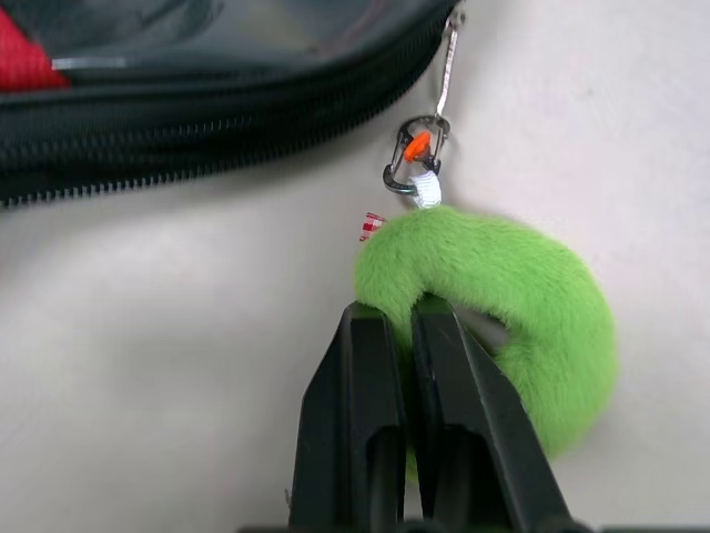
Depth check: which is nearer the camera, the small clip at (415, 156) or the green plush charm at (520, 322)? Reply in plain English.
=> The green plush charm is nearer.
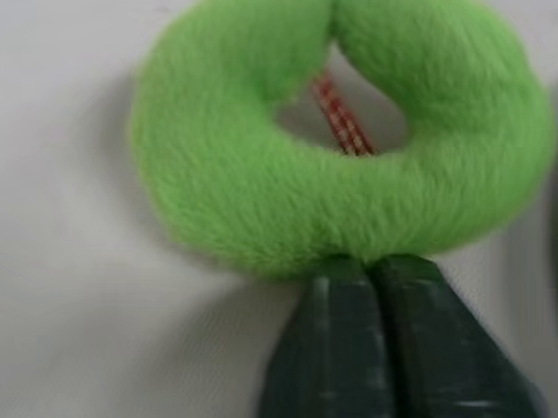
Depth check: which is nearer the camera, the spot at (115, 296) or the spot at (476, 175)? Reply in plain English.
=> The spot at (476, 175) is nearer.
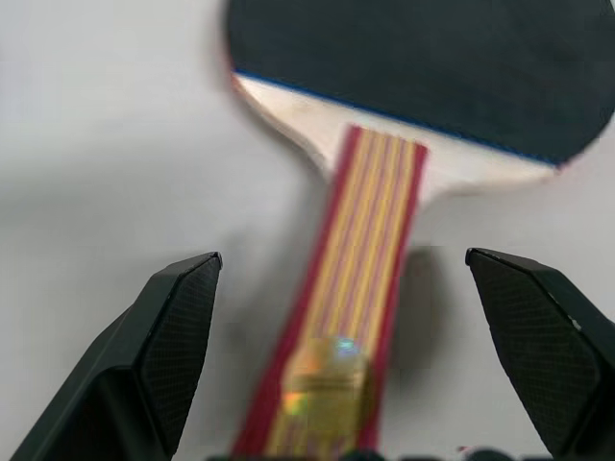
Depth check: which is nearer the camera, the spot at (267, 400) or the table tennis paddle at (385, 181)? Reply in plain English.
=> The spot at (267, 400) is nearer.
